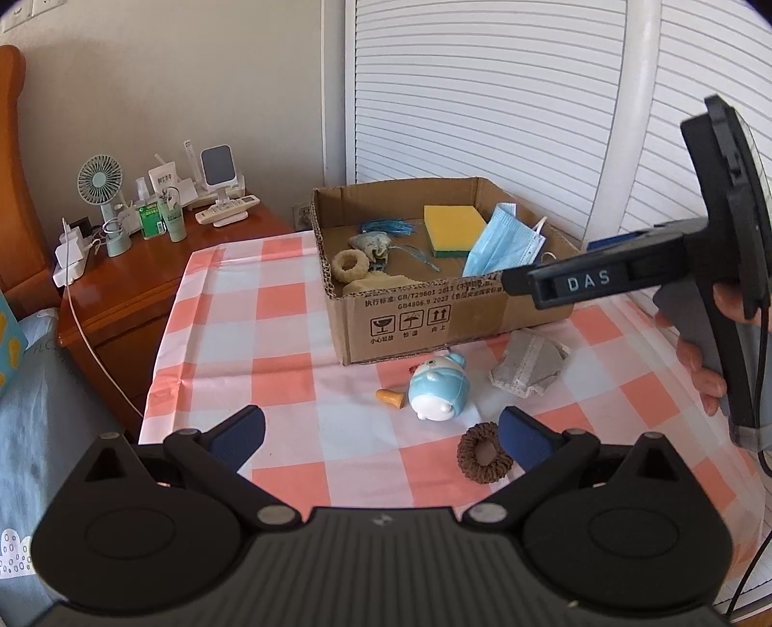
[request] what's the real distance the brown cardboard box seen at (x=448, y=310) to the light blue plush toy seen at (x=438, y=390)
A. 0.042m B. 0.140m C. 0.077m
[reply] C.
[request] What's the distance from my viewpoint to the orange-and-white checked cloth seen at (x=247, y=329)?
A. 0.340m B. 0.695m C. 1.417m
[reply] A.
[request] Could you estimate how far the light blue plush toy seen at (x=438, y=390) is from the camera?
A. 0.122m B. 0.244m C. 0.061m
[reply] B.
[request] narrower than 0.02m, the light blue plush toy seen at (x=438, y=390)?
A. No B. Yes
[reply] A.
